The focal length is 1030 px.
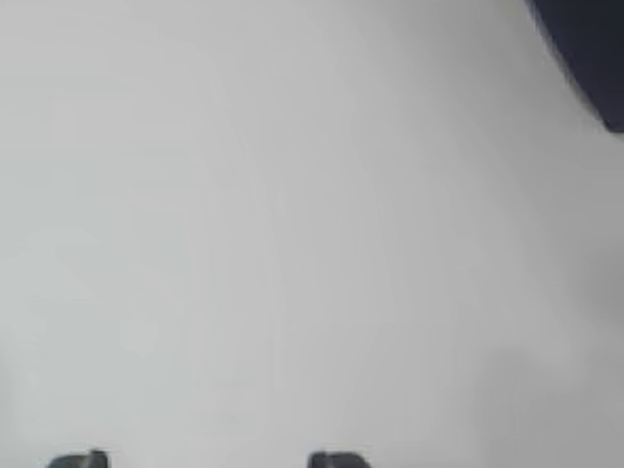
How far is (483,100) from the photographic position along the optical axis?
0.47 m

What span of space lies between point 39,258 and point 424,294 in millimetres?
150

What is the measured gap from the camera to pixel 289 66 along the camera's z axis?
1.551 ft

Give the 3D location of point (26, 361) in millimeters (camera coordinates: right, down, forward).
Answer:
(-104, 47, 370)

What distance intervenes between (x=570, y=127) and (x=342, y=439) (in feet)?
0.60

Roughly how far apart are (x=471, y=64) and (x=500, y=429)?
0.18 meters

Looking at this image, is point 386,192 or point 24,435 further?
point 386,192

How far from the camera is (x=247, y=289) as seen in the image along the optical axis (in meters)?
0.40

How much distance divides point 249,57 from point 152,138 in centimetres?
6.5

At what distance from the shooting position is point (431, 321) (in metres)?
0.40

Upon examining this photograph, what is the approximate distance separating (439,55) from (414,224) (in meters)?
0.10

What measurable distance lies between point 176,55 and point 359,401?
0.621 feet

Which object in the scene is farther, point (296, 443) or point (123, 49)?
point (123, 49)

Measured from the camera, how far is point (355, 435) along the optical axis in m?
0.36

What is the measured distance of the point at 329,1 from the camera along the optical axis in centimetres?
50.1

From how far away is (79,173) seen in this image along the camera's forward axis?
0.42m

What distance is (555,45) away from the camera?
47.8 cm

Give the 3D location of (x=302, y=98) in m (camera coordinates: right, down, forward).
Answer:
(-0.004, -0.060, 0.461)

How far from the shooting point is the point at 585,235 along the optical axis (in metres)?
0.43

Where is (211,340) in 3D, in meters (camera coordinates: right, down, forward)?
(-0.037, 0.040, 0.382)
